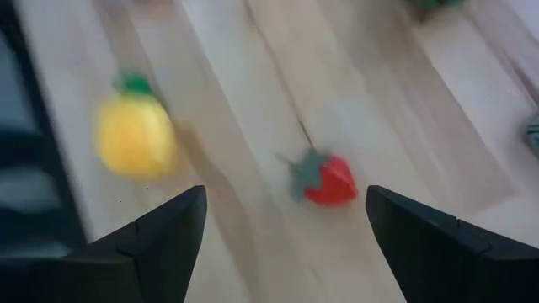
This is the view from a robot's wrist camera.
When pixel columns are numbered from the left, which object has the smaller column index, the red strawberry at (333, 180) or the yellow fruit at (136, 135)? the yellow fruit
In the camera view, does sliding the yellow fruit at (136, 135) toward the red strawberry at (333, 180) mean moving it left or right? right
